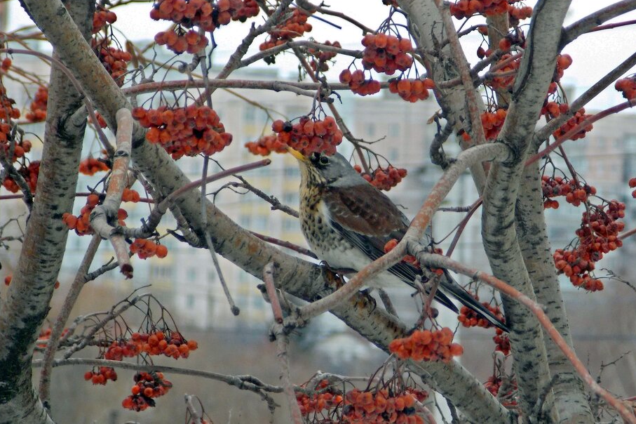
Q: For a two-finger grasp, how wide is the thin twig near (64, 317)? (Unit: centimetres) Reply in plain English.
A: The thin twig near (64, 317): about 0.8 centimetres.
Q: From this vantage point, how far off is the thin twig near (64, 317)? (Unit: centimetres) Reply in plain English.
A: The camera is 100.6 centimetres from the thin twig near (64, 317).
